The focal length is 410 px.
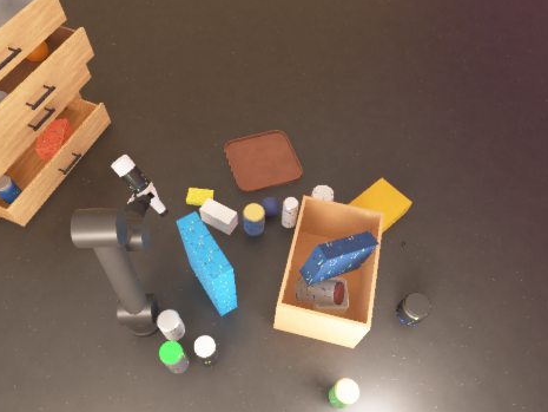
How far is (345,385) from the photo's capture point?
3.644ft

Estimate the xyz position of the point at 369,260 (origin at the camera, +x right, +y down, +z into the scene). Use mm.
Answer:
(306, 174, 1309)

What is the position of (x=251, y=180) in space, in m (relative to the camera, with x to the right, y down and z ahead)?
(-0.088, -0.101, 1.621)

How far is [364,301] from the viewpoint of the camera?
1220 millimetres

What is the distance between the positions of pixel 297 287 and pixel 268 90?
1.002 m

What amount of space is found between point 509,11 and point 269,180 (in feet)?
5.754

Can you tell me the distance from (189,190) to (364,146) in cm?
75.1

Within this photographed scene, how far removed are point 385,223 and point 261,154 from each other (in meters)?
0.577

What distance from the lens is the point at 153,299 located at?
47.93 inches

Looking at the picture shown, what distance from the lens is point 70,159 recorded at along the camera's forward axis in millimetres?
1580

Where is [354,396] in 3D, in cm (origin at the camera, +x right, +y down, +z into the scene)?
(21.8, 51.7, 109.7)

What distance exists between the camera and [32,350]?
1241mm

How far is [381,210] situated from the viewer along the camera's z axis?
4.900 ft

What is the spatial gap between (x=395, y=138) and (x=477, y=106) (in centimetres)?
45.5

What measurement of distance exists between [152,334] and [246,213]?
1.636 feet

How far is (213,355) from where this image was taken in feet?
3.775

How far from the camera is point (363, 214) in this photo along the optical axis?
131.8 cm

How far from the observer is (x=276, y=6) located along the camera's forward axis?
88.54 inches
